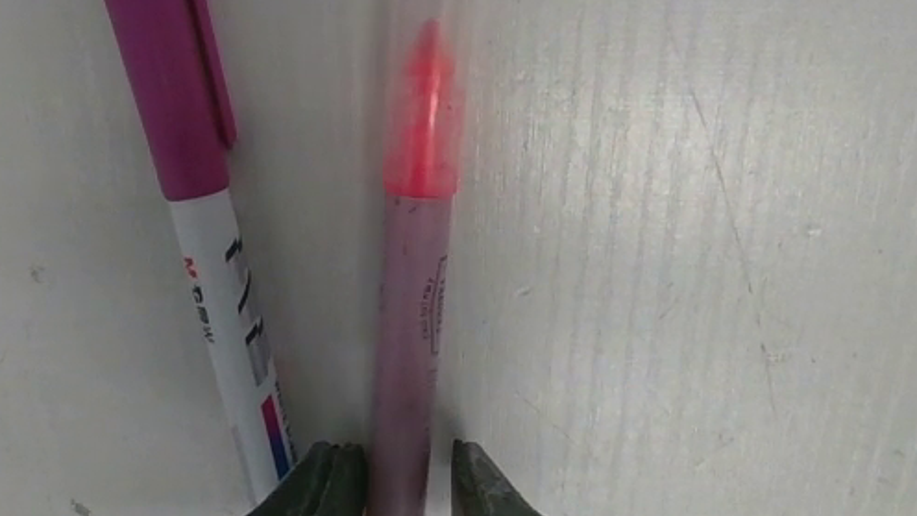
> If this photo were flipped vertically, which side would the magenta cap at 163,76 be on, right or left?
left
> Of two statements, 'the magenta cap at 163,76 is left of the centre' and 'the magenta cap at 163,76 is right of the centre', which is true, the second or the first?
the first
